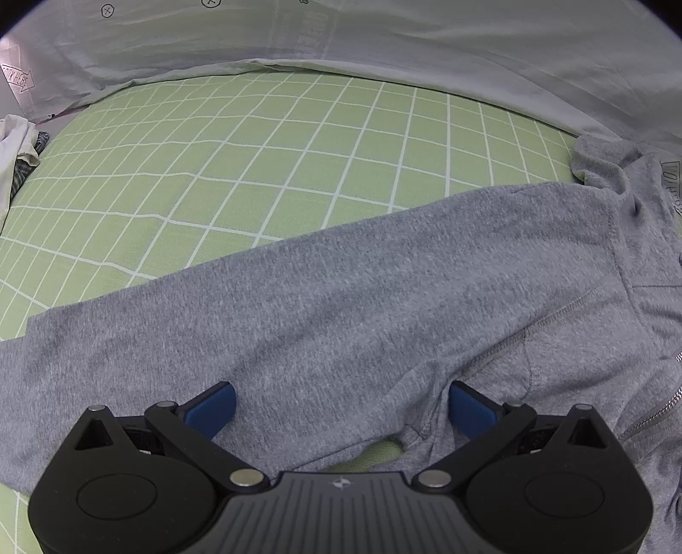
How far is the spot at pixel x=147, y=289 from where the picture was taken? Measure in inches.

6.8 inches.

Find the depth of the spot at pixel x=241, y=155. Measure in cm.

23.3 centimetres.

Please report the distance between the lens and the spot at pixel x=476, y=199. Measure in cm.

18.6 centimetres.

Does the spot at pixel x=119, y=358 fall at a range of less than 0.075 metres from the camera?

No.

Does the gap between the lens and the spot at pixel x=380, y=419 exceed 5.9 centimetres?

Yes.

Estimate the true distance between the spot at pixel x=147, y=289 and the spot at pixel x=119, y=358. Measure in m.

0.046 metres.

